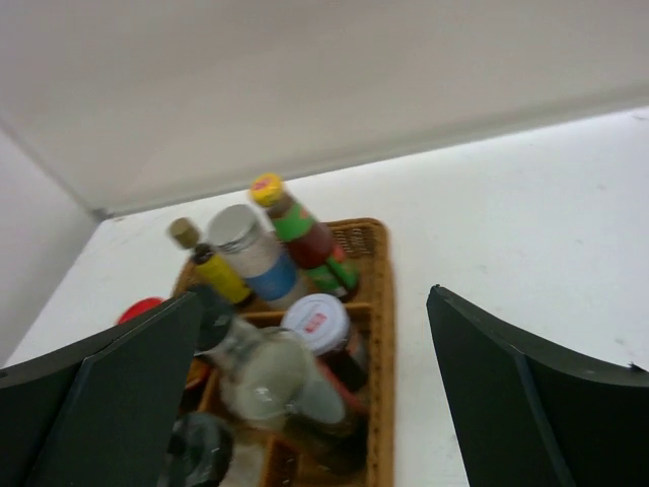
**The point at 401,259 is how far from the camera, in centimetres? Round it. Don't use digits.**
fifty-one centimetres

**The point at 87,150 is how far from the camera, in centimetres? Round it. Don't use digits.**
seventy-nine centimetres

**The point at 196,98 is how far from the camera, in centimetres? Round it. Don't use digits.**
sixty-six centimetres

